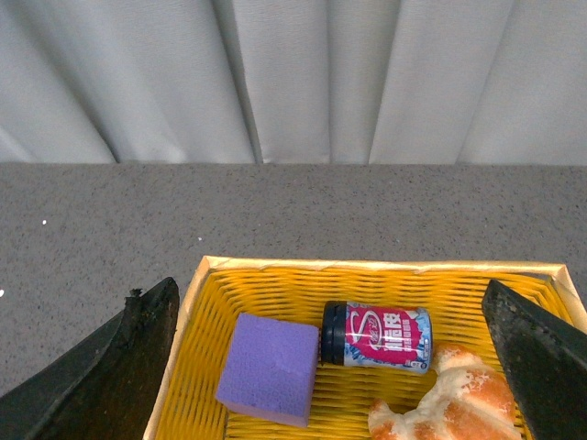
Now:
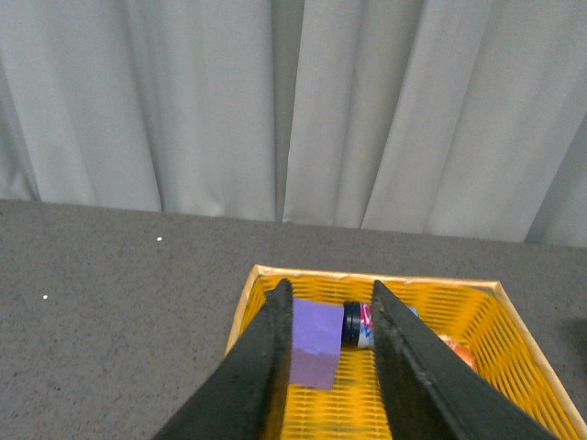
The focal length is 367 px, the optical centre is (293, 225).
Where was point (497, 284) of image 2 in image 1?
[561, 269]
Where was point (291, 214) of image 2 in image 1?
[272, 154]
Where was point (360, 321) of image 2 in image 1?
[345, 336]
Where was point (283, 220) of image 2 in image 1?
[264, 161]
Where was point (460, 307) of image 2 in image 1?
hidden
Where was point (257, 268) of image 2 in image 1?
[207, 259]
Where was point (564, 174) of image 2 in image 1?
out of view
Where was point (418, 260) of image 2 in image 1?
[446, 209]
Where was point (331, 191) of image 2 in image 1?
[320, 120]
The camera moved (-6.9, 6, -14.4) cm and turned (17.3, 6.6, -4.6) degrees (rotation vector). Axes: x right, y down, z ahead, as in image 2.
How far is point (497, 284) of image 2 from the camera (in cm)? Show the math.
Match in image 1: (561, 269)
Lens distortion: small
Corrected for the turn = (561, 269) rotated by (-17.3, -6.6, 4.6) degrees = (513, 402)
Shift in y = 402 − 284 = 118 px
Pixels from centre = 402 − 225 = 177 px
Depth = (focal length × move down − pixels from centre × move ahead) / shift = (367 × 6 − 177 × (-14.4)) / 118 = (2202 − (-2548.8)) / 118 = 4750.8 / 118 = 40.3 cm
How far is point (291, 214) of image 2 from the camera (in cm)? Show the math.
Match in image 1: (272, 154)
Lens distortion: small
Corrected for the turn = (272, 154) rotated by (-17.3, -6.6, 4.6) degrees = (231, 262)
Shift in x = 231 − 291 = -60 px
Pixels from centre = 231 − 293 = -62 px
Depth = (focal length × move right − pixels from centre × move ahead) / shift = (367 × (-6.9) − (-62) × (-14.4)) / (-60) = (-2532.3 − 892.8) / (-60) = -3425.1 / (-60) = 57.1 cm
